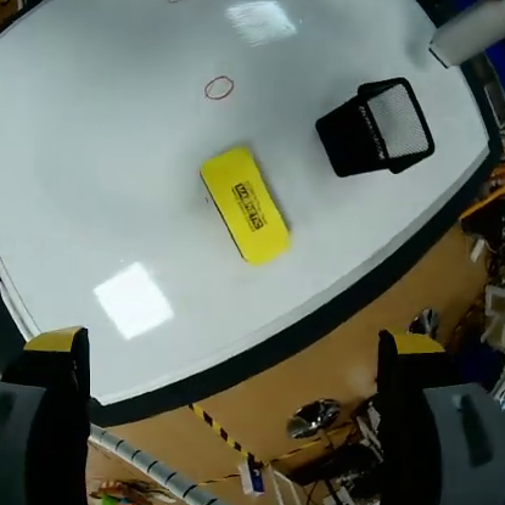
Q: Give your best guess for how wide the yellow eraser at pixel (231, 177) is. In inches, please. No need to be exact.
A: 2 inches
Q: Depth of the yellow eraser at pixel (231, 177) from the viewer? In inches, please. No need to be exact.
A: 9 inches
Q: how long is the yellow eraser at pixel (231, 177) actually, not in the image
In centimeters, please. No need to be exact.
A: 11 centimeters
